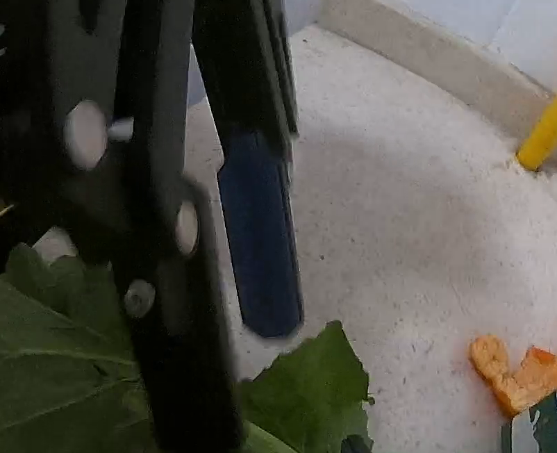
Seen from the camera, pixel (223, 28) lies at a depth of 12.8 cm.
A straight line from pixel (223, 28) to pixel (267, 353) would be 11.8 cm long.
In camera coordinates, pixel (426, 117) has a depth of 33.0 cm.
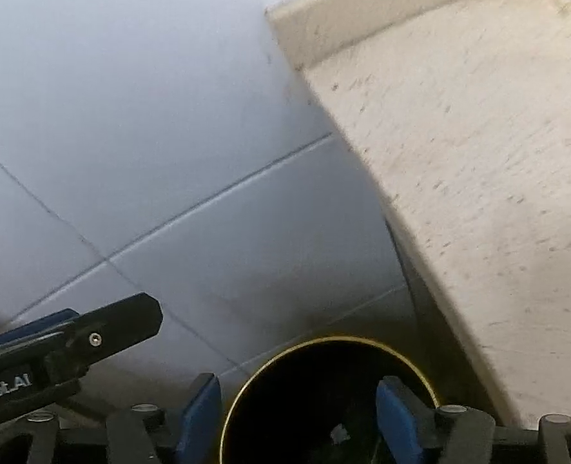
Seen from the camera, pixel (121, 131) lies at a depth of 30.7 cm.
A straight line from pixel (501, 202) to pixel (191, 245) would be 27.3 cm long.
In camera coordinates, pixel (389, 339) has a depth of 62.0 cm.
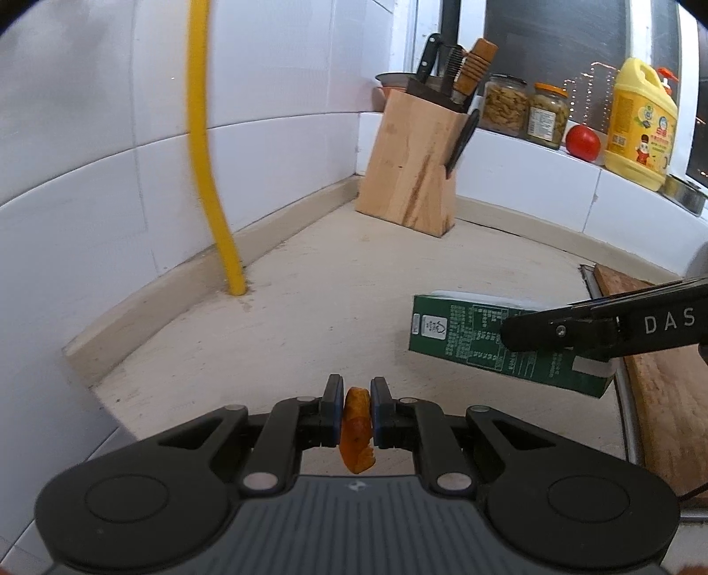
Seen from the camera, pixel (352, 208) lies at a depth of 56.3 cm.
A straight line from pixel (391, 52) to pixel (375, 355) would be 65.5 cm long.
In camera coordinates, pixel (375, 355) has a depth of 27.9 cm.
